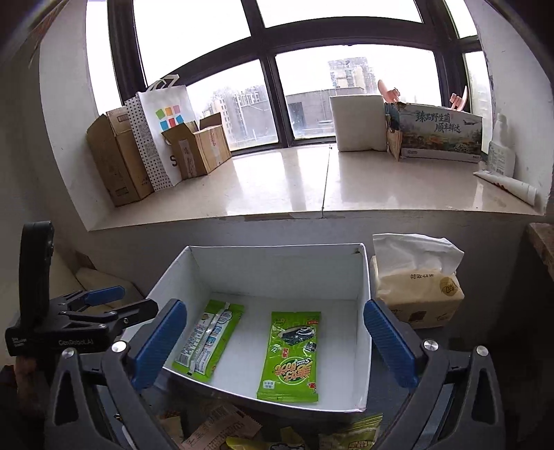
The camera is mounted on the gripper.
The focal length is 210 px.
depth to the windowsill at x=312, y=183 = 436 millimetres
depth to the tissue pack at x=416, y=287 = 227 millimetres
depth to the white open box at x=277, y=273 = 327 millimetres
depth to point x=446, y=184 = 328 millimetres
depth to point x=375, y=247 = 253 millimetres
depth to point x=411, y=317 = 231 millimetres
